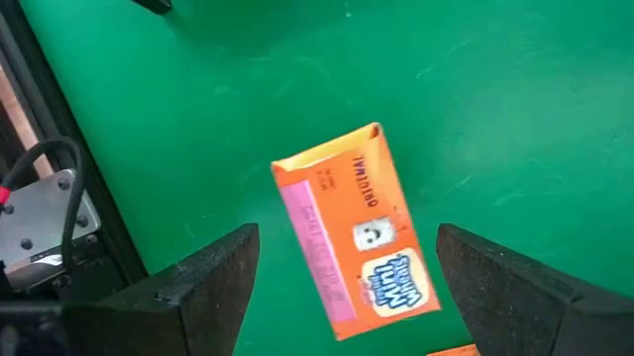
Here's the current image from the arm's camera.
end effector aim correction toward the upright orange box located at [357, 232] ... 0.3 centimetres to the right / 0.1 centimetres up
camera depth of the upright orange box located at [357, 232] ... 11.1 centimetres
